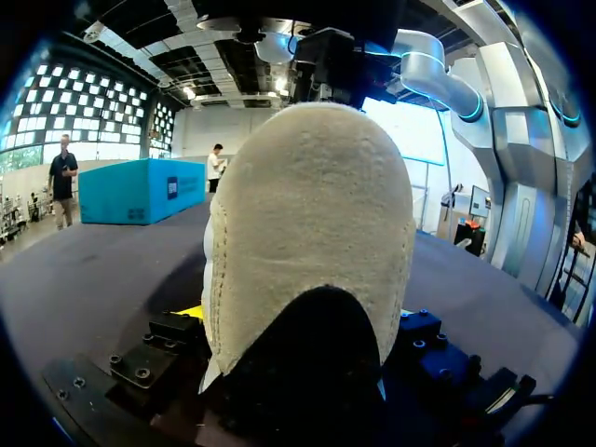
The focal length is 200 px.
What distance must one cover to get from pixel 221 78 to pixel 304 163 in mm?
5910

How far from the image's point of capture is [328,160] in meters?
0.052

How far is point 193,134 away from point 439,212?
7.141 meters

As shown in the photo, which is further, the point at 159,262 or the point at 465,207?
the point at 465,207

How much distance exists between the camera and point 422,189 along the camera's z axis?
2.713 meters

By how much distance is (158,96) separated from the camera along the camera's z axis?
4.236 meters

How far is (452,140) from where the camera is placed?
2179 mm

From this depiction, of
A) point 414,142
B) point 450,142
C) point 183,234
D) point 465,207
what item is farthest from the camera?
point 450,142

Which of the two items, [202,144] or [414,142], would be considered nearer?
[414,142]

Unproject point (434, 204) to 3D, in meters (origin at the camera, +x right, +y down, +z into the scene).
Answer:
(2.302, -0.394, 2.689)

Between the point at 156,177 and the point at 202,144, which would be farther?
the point at 202,144

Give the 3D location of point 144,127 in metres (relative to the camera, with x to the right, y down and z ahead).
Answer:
(-4.906, -3.269, 4.327)

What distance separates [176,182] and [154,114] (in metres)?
6.885

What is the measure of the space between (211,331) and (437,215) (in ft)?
11.561

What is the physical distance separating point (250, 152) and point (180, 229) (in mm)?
336

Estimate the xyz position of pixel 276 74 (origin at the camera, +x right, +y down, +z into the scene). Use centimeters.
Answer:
(-57.1, -435.2, 430.1)

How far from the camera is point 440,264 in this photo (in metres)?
0.237

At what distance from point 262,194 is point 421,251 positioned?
1.082 ft

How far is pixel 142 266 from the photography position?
6.93 inches

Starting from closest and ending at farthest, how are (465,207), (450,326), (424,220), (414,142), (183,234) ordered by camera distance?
(450,326)
(183,234)
(414,142)
(465,207)
(424,220)

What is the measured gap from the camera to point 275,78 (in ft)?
14.829

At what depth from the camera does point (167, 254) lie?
218 millimetres

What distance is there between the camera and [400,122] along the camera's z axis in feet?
5.286
